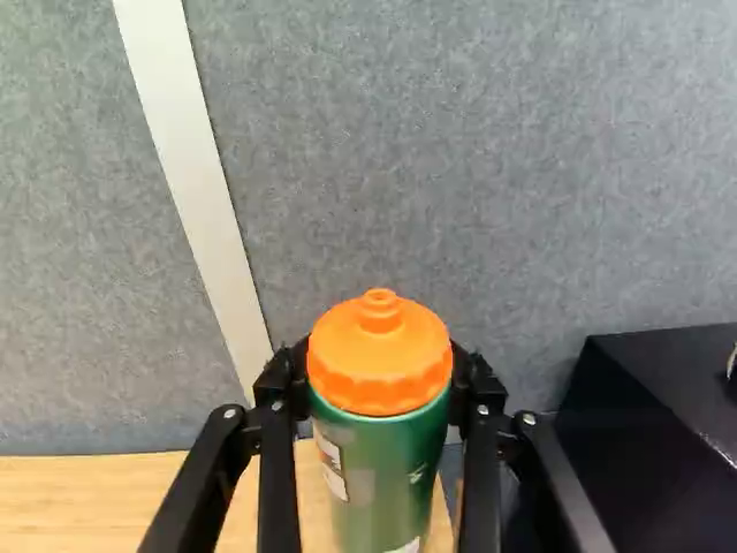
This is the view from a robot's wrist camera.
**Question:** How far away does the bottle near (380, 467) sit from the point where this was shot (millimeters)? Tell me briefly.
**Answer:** I'd estimate 119 mm.

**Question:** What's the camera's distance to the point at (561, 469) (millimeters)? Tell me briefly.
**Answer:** Roughly 97 mm from the viewpoint.

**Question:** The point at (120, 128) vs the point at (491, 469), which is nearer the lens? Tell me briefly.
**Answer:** Looks like the point at (491, 469).

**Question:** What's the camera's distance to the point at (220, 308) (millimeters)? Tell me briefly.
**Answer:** Around 250 mm.

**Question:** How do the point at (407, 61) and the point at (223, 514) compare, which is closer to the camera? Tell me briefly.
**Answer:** The point at (223, 514) is closer to the camera.

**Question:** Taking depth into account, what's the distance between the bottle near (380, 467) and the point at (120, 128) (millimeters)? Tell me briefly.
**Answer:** Looks like 268 mm.

